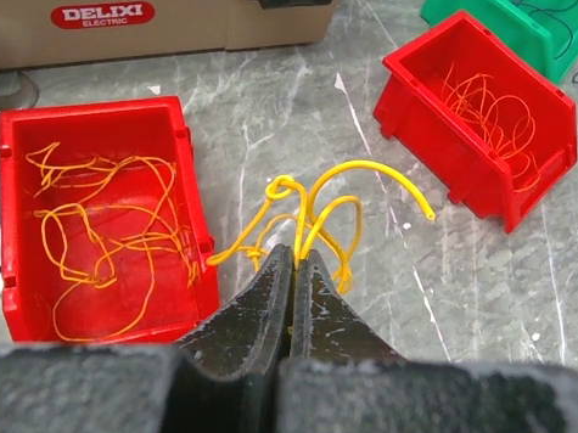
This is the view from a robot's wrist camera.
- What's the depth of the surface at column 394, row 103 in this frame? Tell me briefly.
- 0.469 metres.
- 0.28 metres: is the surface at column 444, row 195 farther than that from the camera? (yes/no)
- Yes.
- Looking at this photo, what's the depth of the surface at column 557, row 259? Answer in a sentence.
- It's about 0.471 metres away.
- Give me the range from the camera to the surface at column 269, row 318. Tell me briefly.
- Somewhere near 0.095 metres.
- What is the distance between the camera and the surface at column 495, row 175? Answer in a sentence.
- It's roughly 0.422 metres from the lens.
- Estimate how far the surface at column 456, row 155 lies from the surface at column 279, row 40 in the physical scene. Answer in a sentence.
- My estimate is 0.206 metres.
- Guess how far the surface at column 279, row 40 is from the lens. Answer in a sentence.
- Its depth is about 0.511 metres.
